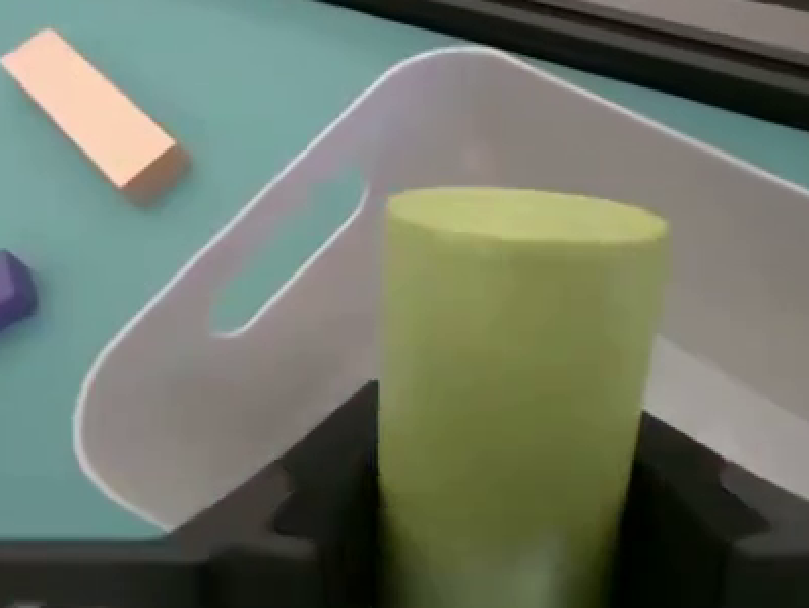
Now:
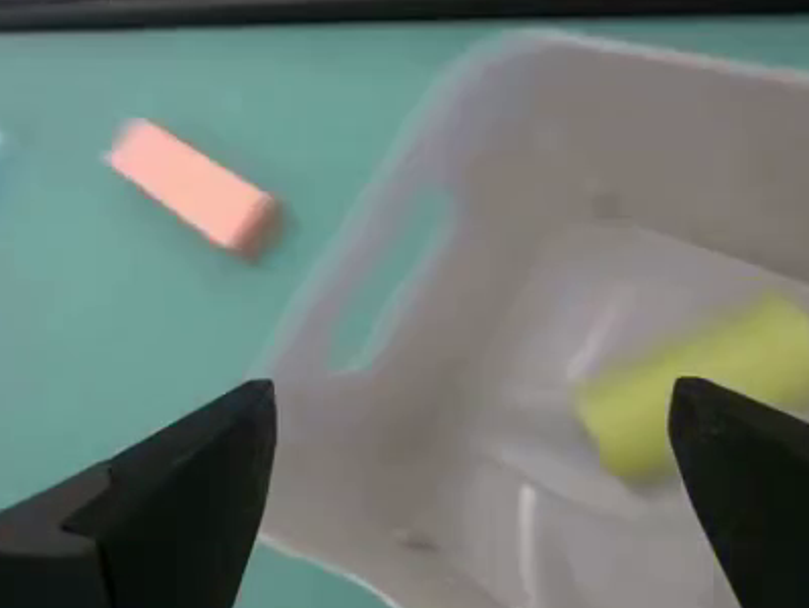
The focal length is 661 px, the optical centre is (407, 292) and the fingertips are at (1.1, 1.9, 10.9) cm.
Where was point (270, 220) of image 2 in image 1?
[172, 169]
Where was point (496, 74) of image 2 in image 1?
[439, 76]
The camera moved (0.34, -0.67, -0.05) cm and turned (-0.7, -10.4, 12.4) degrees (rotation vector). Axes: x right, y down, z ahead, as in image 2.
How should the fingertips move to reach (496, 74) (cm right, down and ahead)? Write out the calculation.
In image 1: (439, 76)
Lens distortion: small
Without the rotation = (439, 76) rotated by (0.7, 10.4, -12.4) degrees = (511, 48)
Shift in y = 48 − 74 = -26 px
Pixels from centre = 48 − 292 = -244 px
Depth = (focal length × move down − pixels from centre × move ahead) ÷ shift = (661 × (-0.67) − (-244) × (-0.05)) ÷ (-26) = (-442.87 − 12.2) ÷ (-26) = -455.07 ÷ (-26) = 17.5 cm
Right of the camera = (x − centre x) × depth ÷ focal length = (496 − 407) × 17.5 ÷ 661 = 2.4 cm
Down from the camera = (y − centre y) × depth ÷ focal length = (74 − 292) × 17.5 ÷ 661 = -5.8 cm
From the fingertips = (right, down, depth) − fingertips = (2.4, -5.8, 17.5) − (1.1, 1.9, 10.9) = (1.3, -7.7, 6.6) cm
Would closing now pinch that exact spot? no
